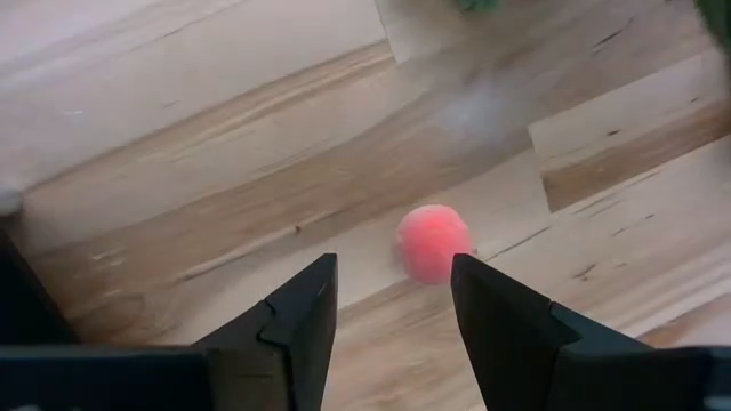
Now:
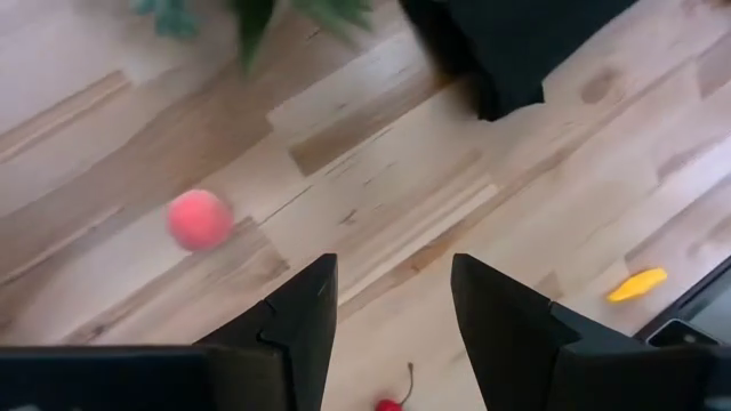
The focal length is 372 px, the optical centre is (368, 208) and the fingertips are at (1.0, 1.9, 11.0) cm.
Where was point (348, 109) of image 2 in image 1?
[620, 137]
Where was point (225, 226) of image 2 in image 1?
[452, 256]
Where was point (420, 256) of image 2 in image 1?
[653, 337]
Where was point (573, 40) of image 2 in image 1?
out of view
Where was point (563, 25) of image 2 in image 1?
out of view
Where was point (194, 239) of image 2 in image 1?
[419, 262]
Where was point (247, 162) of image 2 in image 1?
[493, 181]
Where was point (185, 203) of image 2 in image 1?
[422, 215]
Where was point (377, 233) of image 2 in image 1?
[610, 299]
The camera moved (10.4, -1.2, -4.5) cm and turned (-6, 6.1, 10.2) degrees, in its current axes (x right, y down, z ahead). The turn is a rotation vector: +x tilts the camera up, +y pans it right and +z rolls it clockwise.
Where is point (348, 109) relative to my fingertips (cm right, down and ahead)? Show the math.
Same point in image 1: (620, 137)
Lens distortion: small
Without the rotation = (620, 137) rotated by (6, -6.1, -10.2) degrees = (554, 62)
Shift in x = 554 - 348 = 206 px
Pixels from centre = 554 - 368 = 186 px
Depth = (focal length * move right - pixels from centre * move ahead) / shift = (372 * 10.4 - 186 * (-4.5)) / 206 = (3868.8 - (-837)) / 206 = 4705.8 / 206 = 22.8 cm
Right of the camera = (x - centre x) * depth / focal length = (348 - 368) * 22.8 / 372 = -1.2 cm
Down from the camera = (y - centre y) * depth / focal length = (109 - 208) * 22.8 / 372 = -6.1 cm
From the fingertips = (right, down, depth) - fingertips = (-1.2, -6.1, 22.8) - (1.0, 1.9, 11.0) = (-2.2, -8.0, 11.8) cm
Between the fingers? no
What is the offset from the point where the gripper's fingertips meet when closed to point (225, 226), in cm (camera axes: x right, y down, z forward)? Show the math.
Same point in image 1: (452, 256)
Lens distortion: small
Without the rotation = (452, 256) rotated by (6, -6.1, -10.2) degrees = (415, 205)
Shift in x = 415 - 225 = 190 px
Pixels from centre = 415 - 368 = 47 px
Depth = (focal length * move right - pixels from centre * move ahead) / shift = (372 * 10.4 - 47 * (-4.5)) / 190 = (3868.8 - (-211.5)) / 190 = 4080.3 / 190 = 21.5 cm
Right of the camera = (x - centre x) * depth / focal length = (225 - 368) * 21.5 / 372 = -8.3 cm
Down from the camera = (y - centre y) * depth / focal length = (226 - 208) * 21.5 / 372 = 1.0 cm
From the fingertips = (right, down, depth) - fingertips = (-8.3, 1.0, 21.5) - (1.0, 1.9, 11.0) = (-9.3, -0.9, 10.5) cm
Between the fingers? no
